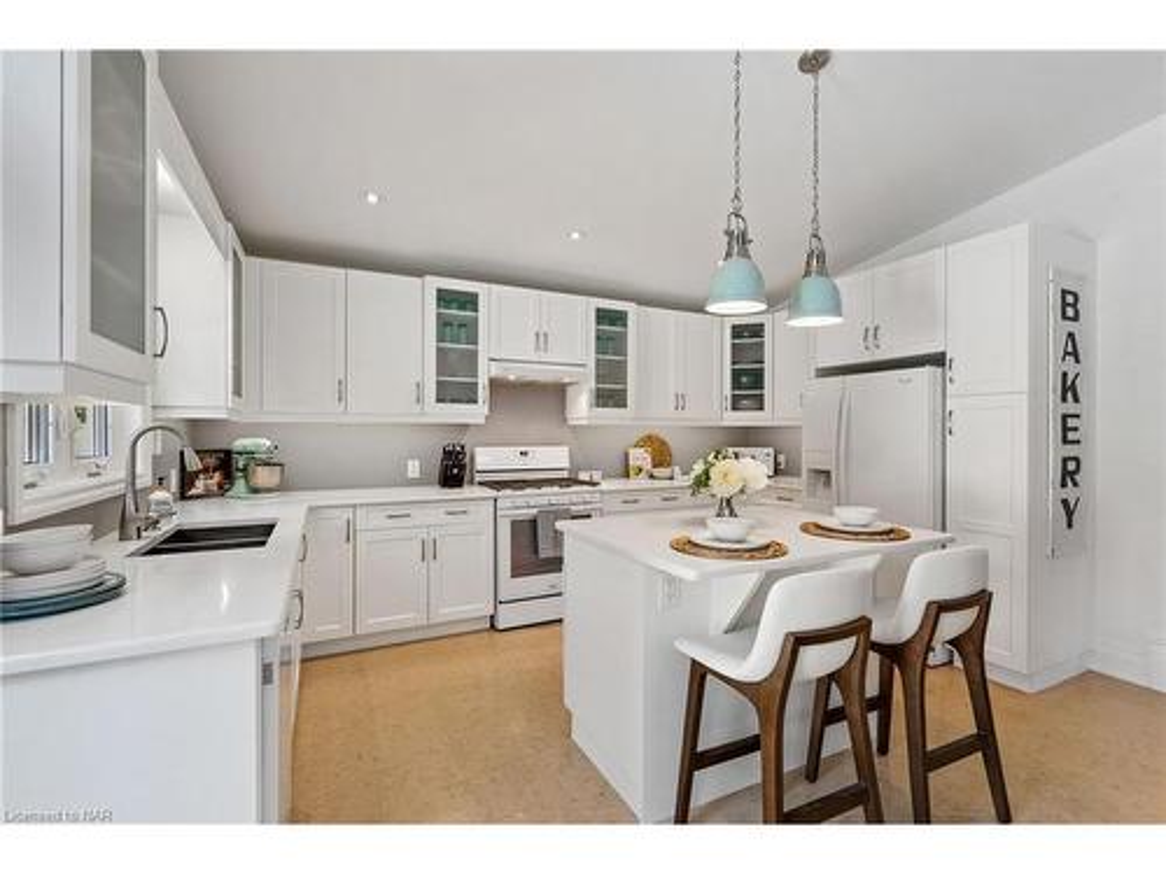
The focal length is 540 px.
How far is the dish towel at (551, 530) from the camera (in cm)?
348.4
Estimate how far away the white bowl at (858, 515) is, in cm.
209.8
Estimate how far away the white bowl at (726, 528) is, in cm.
178.7
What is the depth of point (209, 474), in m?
3.067
